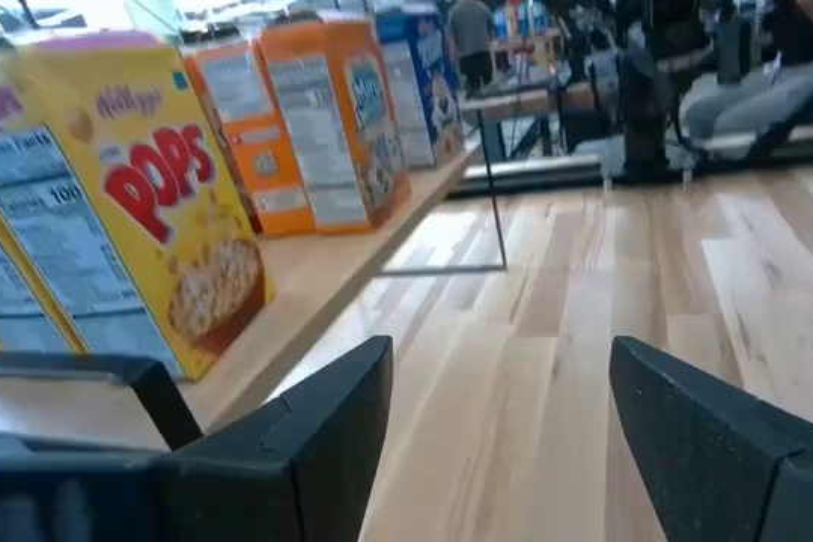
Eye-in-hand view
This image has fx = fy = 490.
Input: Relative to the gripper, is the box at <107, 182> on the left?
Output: Yes.
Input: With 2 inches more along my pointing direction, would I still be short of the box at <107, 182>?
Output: Yes.
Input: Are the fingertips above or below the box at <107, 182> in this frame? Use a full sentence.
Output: The fingertips appear below the box at <107, 182> in the frame.
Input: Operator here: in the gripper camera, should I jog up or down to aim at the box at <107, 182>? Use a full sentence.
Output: To be aimed dead at the box at <107, 182>, I should move in my camera view up.
